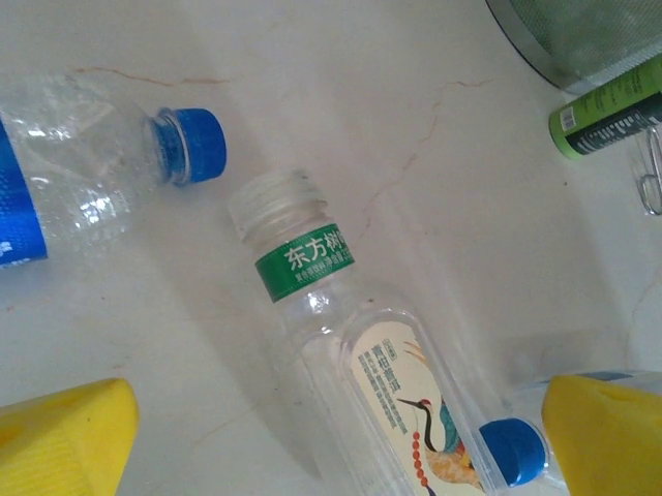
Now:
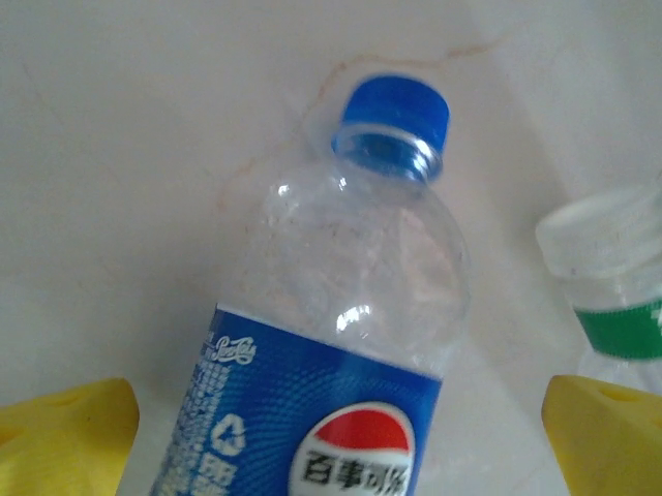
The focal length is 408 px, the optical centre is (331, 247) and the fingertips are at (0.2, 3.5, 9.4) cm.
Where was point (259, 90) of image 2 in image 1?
out of view
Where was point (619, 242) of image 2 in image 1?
[260, 200]
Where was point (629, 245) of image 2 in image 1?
[268, 202]
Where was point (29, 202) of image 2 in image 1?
out of view
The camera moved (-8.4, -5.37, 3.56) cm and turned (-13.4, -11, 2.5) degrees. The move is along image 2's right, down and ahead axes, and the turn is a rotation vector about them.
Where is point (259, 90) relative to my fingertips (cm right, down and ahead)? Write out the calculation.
In image 1: out of view, so can't triangulate
Estimated depth ≈ 12.7 cm
Right of the camera = (x − centre x) × depth / focal length = (259 − 331) × 12.7 / 408 = -2.2 cm
Down from the camera = (y − centre y) × depth / focal length = (90 − 247) × 12.7 / 408 = -4.9 cm
Offset = (right, down, depth) − fingertips = (-2.2, -4.9, 12.7) − (0.2, 3.5, 9.4) = (-2.4, -8.4, 3.3) cm
Between the fingers? no
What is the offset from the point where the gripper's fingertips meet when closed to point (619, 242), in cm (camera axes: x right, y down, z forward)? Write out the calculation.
In image 1: (260, 200)
Lens distortion: small
With the camera's turn undone = (260, 200) rotated by (13.4, 11, -2.5) degrees = (333, 102)
Shift in x = 333 − 619 = -286 px
Pixels from centre = 333 − 331 = 2 px
Depth = (focal length × move right − pixels from centre × move ahead) / shift = (408 × (-8.4) − 2 × 3.56) / (-286) = (-3427.2 − 7.12) / (-286) = -3434.32 / (-286) = 12.0 cm
Right of the camera = (x − centre x) × depth / focal length = (619 − 331) × 12.0 / 408 = 8.5 cm
Down from the camera = (y − centre y) × depth / focal length = (242 − 247) × 12.0 / 408 = -0.1 cm
Offset = (right, down, depth) − fingertips = (8.5, -0.1, 12.0) − (0.2, 3.5, 9.4) = (8.3, -3.6, 2.6) cm
Between the fingers? no
